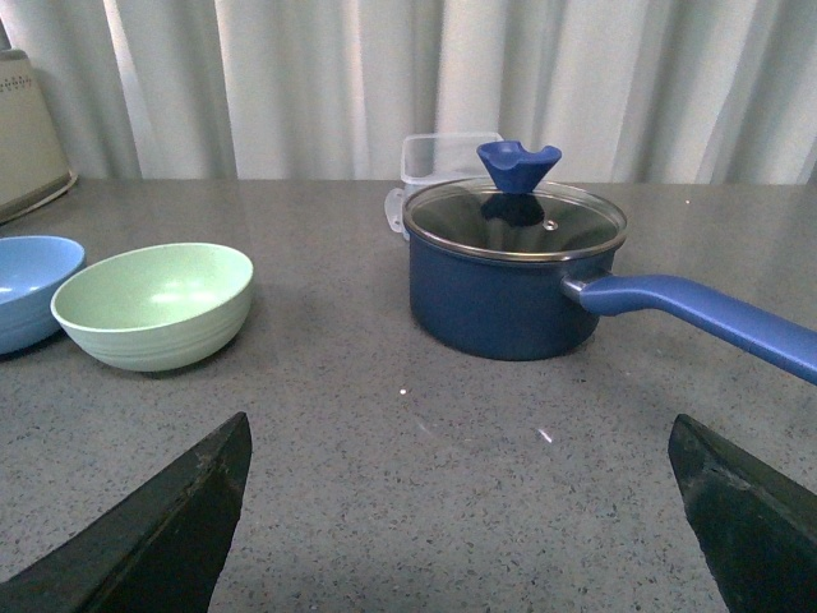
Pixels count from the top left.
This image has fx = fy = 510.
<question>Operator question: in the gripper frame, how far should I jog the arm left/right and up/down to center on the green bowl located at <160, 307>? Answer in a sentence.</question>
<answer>You'd move 22 cm left and 14 cm down.</answer>
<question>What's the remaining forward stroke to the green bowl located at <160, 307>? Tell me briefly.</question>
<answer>About 29 cm along the axis.</answer>
